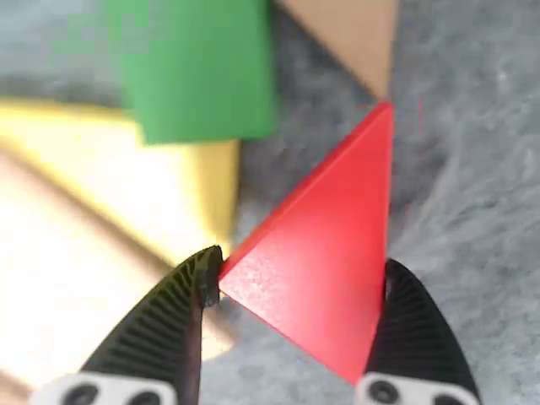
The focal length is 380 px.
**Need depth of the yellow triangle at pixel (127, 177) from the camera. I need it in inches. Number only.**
4.9

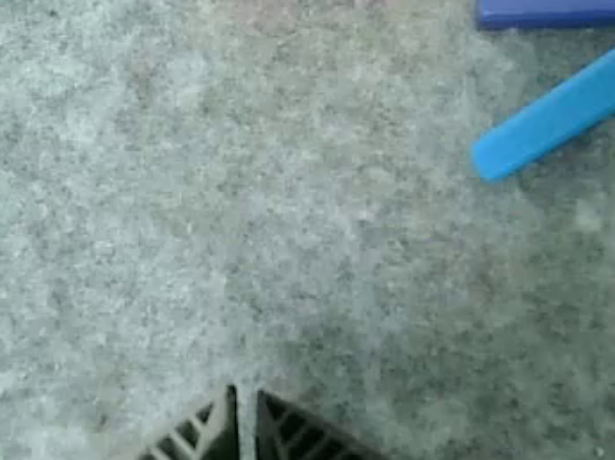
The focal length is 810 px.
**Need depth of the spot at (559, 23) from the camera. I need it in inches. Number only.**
5.6

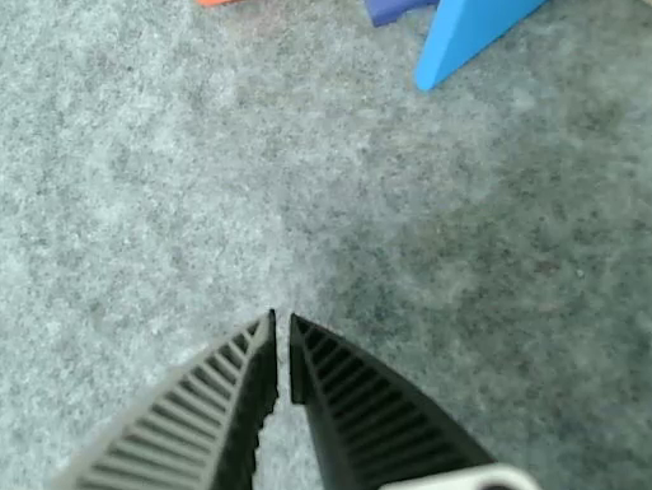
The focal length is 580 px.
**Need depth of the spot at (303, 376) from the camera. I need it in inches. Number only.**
4.3

